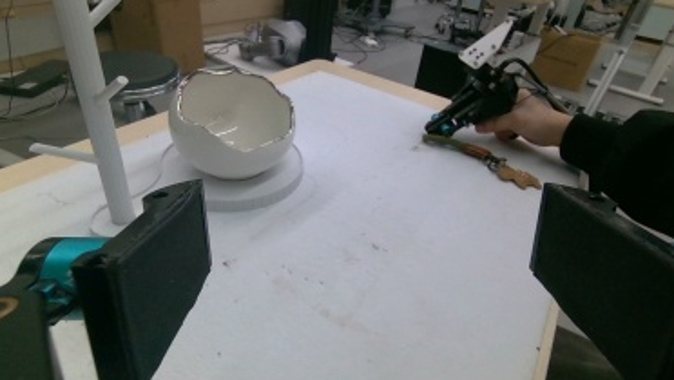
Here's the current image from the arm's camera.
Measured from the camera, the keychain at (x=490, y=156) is 58 centimetres away.
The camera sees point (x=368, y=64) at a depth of 306 centimetres.
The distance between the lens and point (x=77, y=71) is 28 centimetres.
